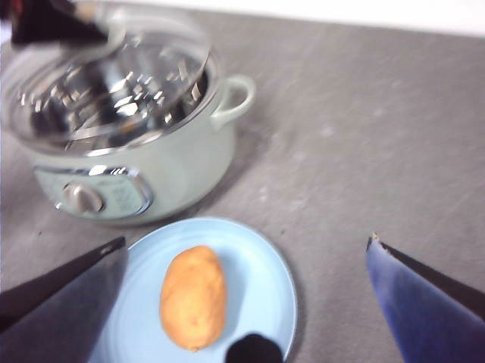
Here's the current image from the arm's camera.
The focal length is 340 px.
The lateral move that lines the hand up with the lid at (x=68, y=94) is 0.23m to the left.
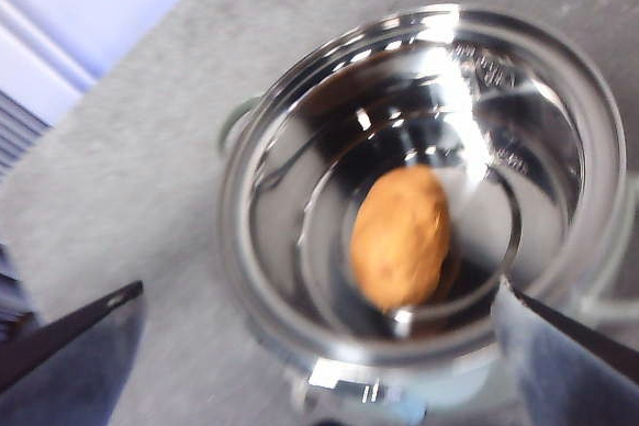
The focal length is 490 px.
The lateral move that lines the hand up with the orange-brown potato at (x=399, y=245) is 0.05m to the right.
